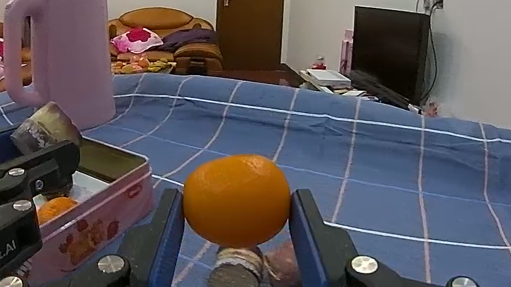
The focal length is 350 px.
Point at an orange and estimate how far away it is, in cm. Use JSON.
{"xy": [234, 197], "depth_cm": 11.0}
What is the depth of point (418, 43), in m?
1.445
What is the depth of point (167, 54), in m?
3.346
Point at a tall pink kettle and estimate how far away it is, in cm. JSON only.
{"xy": [69, 17], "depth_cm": 43.9}
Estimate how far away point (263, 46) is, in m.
4.572
